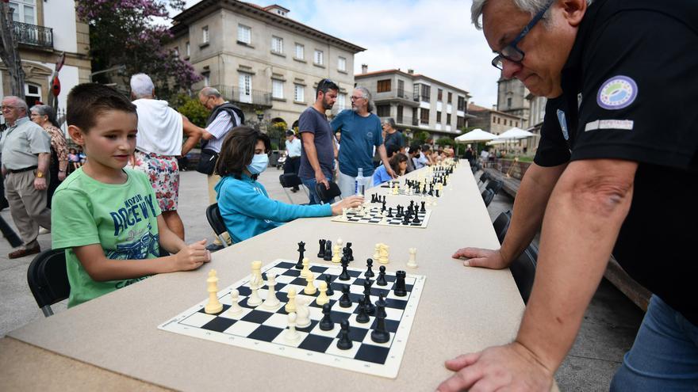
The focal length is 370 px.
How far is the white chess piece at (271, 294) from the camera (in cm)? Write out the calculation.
Edges: (274, 272), (269, 309)
Actual span ~ 11.5 cm
Apparent span = sqrt((274 - 269)**2 + (309 - 272)**2) = 37 px
Depth = focal length * actual span / apparent span = 370 * 11.5 / 37 = 115.0 cm
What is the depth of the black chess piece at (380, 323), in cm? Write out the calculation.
Edges: (380, 303), (380, 343)
Actual span ~ 10.5 cm
Apparent span = 343 - 303 = 40 px
Depth = focal length * actual span / apparent span = 370 * 10.5 / 40 = 97.1 cm
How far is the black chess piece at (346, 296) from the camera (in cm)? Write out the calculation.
Edges: (344, 284), (347, 307)
Actual span ~ 7.2 cm
Apparent span = sqrt((347 - 344)**2 + (307 - 284)**2) = 23 px
Depth = focal length * actual span / apparent span = 370 * 7.2 / 23 = 115.8 cm
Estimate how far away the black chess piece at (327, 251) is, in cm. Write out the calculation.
Edges: (329, 240), (326, 260)
Actual span ~ 9.3 cm
Apparent span = sqrt((329 - 326)**2 + (260 - 240)**2) = 20 px
Depth = focal length * actual span / apparent span = 370 * 9.3 / 20 = 172.1 cm
